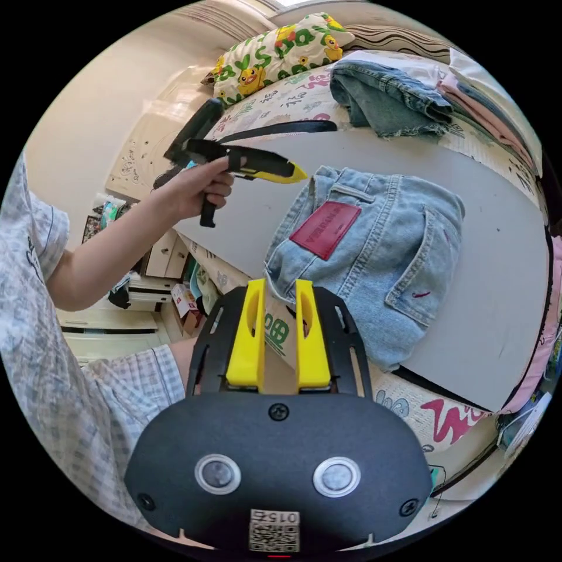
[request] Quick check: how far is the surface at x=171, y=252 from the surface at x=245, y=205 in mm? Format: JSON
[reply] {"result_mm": 1096}
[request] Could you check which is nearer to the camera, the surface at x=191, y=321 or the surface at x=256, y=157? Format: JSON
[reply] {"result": "surface at x=256, y=157"}
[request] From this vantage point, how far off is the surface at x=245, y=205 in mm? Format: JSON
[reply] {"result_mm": 402}
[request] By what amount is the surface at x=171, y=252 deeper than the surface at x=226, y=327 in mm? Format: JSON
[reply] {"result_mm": 1083}
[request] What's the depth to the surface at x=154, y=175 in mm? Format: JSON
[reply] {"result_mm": 1003}
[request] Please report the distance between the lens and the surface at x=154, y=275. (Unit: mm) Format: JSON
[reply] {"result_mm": 1139}
